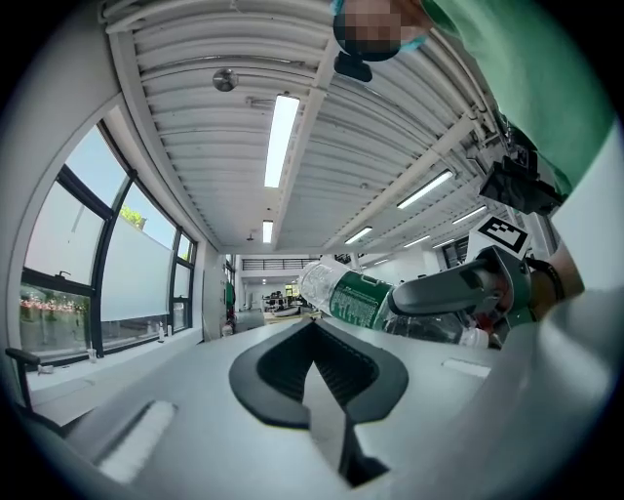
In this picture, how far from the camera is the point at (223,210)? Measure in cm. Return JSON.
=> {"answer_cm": 284.8}
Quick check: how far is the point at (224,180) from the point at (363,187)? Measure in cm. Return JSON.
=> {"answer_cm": 245.6}
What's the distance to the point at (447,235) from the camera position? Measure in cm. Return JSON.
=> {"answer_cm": 519.5}
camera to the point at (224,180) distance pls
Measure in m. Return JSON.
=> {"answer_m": 2.068}
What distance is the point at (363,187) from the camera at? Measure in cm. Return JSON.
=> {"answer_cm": 261.8}
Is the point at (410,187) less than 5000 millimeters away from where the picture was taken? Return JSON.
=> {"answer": true}
